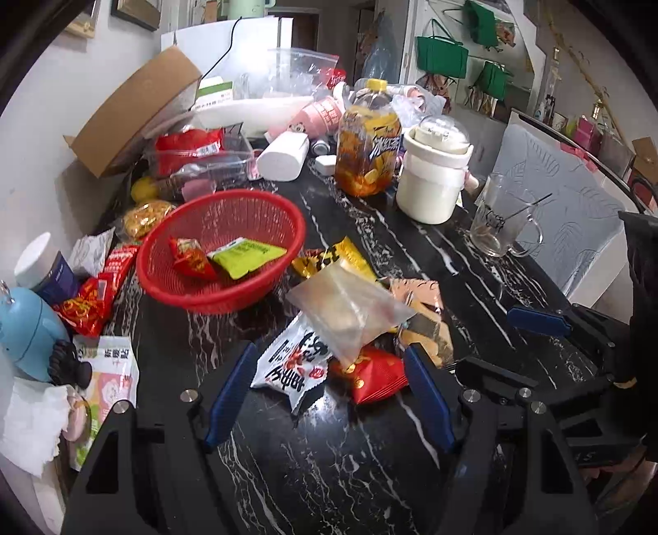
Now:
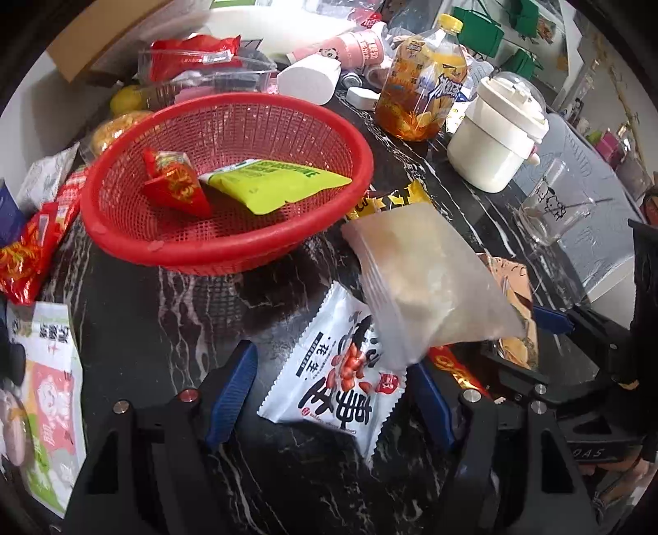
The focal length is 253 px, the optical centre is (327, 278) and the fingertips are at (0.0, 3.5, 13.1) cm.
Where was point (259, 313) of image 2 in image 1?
[248, 334]
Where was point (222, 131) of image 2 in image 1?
[218, 218]
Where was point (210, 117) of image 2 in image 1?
[208, 210]
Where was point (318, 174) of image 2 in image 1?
[269, 250]
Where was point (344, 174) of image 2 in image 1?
[290, 246]
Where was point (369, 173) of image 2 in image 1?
[300, 244]
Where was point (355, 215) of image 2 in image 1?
[304, 270]
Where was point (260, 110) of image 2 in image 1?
[240, 202]
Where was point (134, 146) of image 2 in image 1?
[162, 235]
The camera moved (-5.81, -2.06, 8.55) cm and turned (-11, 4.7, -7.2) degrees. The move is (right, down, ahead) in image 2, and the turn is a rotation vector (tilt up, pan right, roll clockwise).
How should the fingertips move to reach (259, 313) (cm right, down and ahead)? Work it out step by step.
Same point in image 1: (248, 334)
Lens distortion: small
Corrected for the turn = (248, 334) rotated by (11, -4.7, 7.2) degrees = (223, 274)
Shift in y = 274 - 313 = -39 px
Pixels from centre = 274 - 278 = -4 px
Depth = (focal length * move down - pixels from centre * move ahead) / shift = (253 * (-2.06) - (-4) * 8.55) / (-39) = (-521.18 - (-34.2)) / (-39) = -486.98 / (-39) = 12.5 cm
Right of the camera ≈ -3.5 cm
Down from the camera ≈ 1.8 cm
From the fingertips = (right, down, depth) - fingertips = (-3.5, 1.8, 12.5) - (0.0, 3.5, 13.1) = (-3.5, -1.7, -0.6) cm
Is that point where the fingertips would close? maybe
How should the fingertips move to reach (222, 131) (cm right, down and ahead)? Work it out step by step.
Same point in image 1: (218, 218)
Lens distortion: too large to triangulate
Depth ≈ 17.7 cm
Right of the camera ≈ -9.1 cm
Down from the camera ≈ -12.7 cm
From the fingertips = (right, down, depth) - fingertips = (-9.1, -12.7, 17.7) - (0.0, 3.5, 13.1) = (-9.1, -16.2, 4.6) cm
Is that point where the fingertips would close? no
